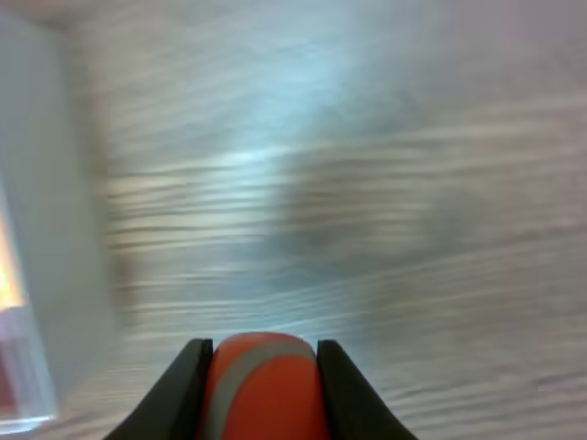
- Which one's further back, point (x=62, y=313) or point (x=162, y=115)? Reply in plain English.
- My answer is point (x=162, y=115).
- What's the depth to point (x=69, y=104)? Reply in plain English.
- I'd estimate 8.8 inches.
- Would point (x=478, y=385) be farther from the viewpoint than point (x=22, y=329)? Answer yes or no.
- Yes.
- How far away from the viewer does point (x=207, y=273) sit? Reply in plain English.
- Looks like 9.8 inches.
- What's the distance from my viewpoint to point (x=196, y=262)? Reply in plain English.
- About 9.8 inches.
